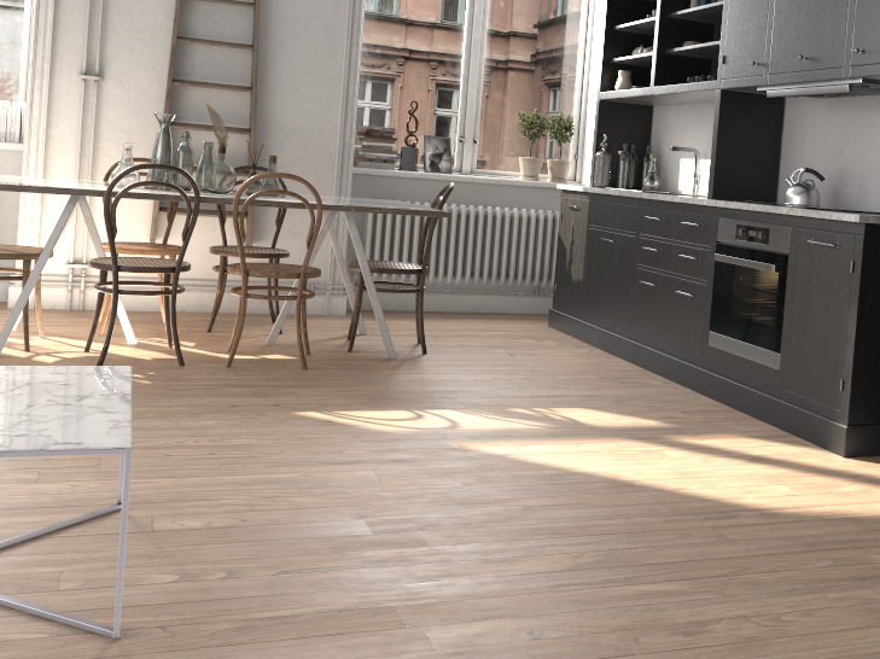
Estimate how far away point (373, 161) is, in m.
7.237
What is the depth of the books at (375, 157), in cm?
724.7
